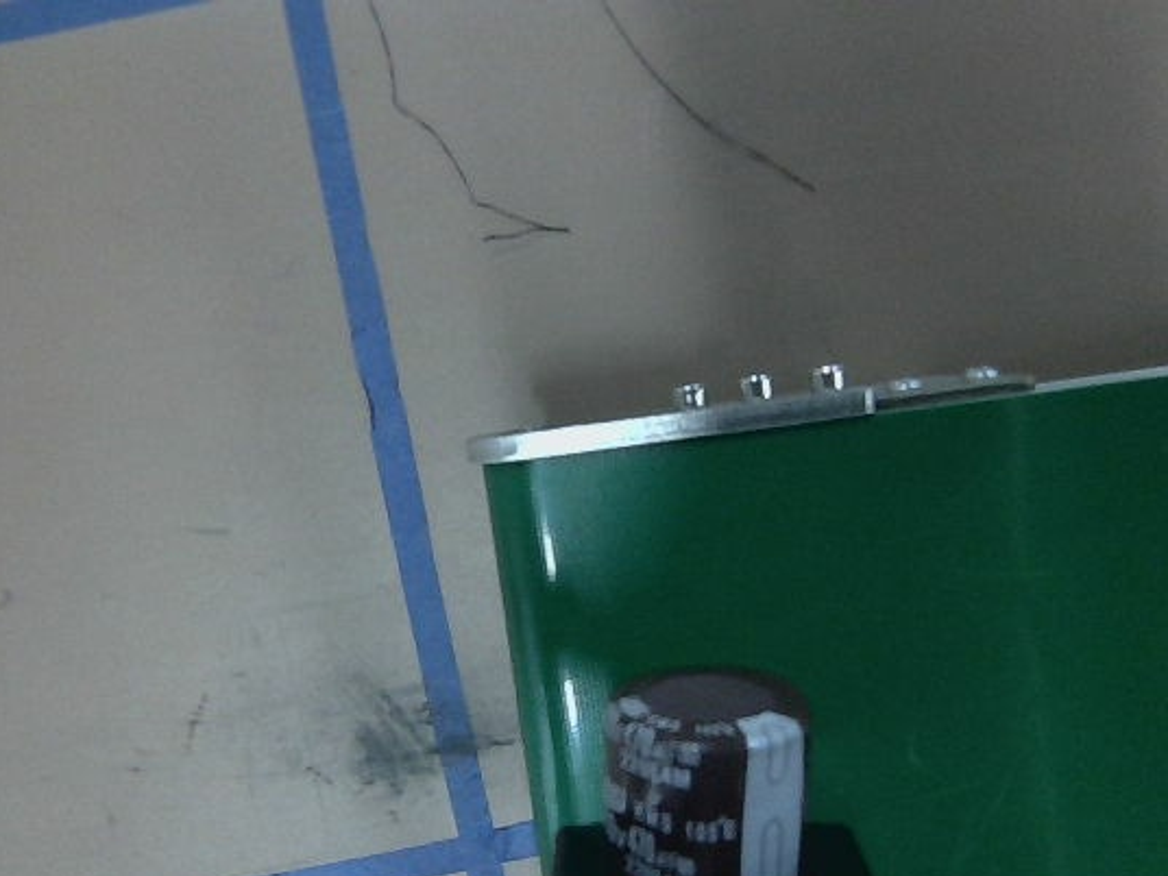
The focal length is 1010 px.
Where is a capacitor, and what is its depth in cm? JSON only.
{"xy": [707, 746], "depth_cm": 14.0}
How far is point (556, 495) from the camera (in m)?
0.207
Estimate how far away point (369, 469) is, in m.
0.274
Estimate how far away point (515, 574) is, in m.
0.210
